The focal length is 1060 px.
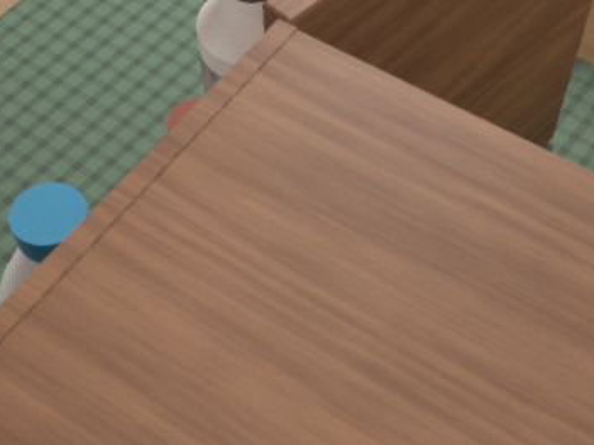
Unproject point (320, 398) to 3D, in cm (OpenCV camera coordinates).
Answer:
(0.6, 4.7, 27.9)

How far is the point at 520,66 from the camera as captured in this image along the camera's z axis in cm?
54.0

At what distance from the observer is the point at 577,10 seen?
55.3 centimetres

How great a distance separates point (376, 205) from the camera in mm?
316

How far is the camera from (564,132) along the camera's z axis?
25.86 inches

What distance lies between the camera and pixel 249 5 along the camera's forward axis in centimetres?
55.2

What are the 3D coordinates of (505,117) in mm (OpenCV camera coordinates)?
(112, -56, 568)

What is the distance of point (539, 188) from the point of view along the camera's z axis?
31.9cm

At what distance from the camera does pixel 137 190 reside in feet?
1.047

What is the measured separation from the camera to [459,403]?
0.277m

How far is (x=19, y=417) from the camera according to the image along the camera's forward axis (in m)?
0.277

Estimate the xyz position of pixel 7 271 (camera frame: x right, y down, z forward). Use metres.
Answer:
(-0.121, 0.021, 0.444)
